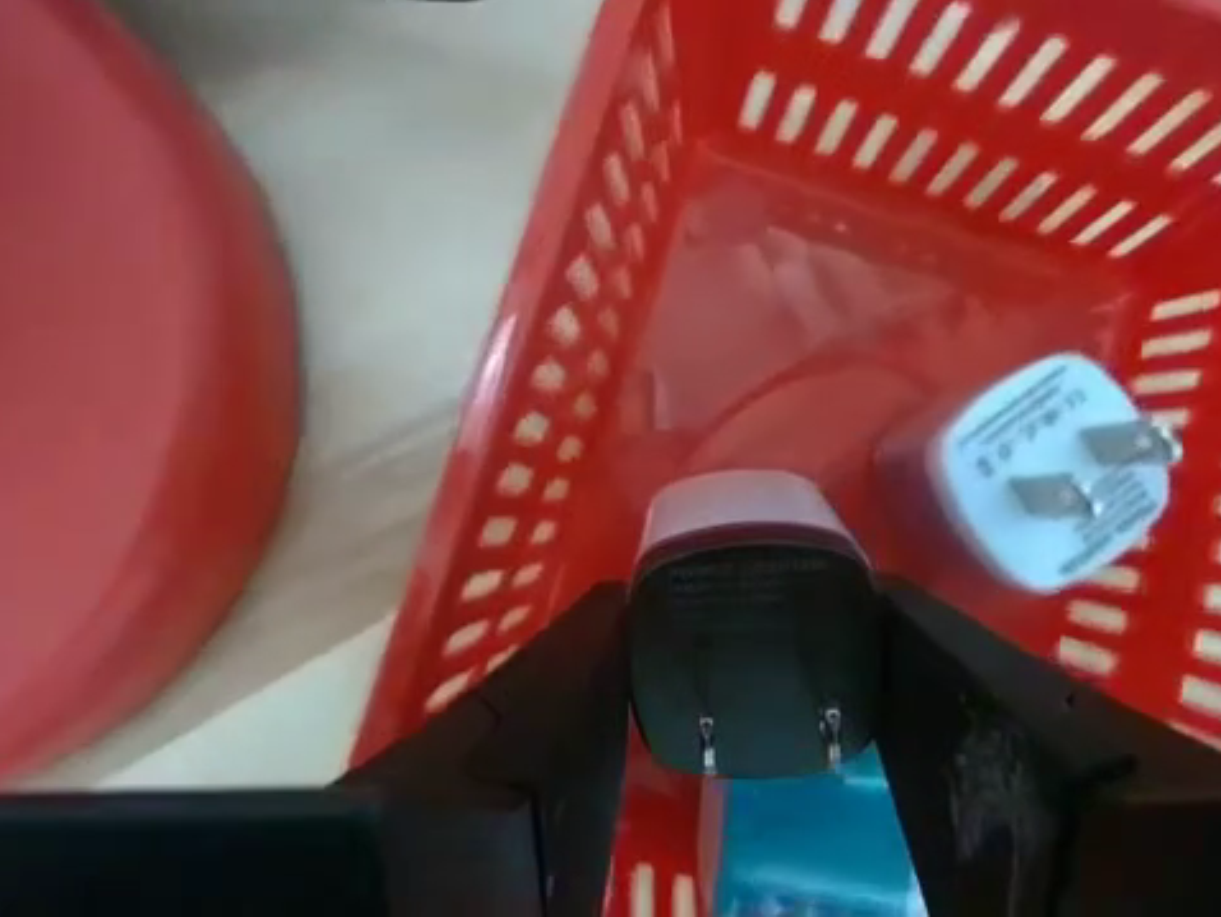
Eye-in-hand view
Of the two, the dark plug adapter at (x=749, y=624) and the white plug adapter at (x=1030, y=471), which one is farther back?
The white plug adapter is the farther one.
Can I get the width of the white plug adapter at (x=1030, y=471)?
About 0.031 metres.
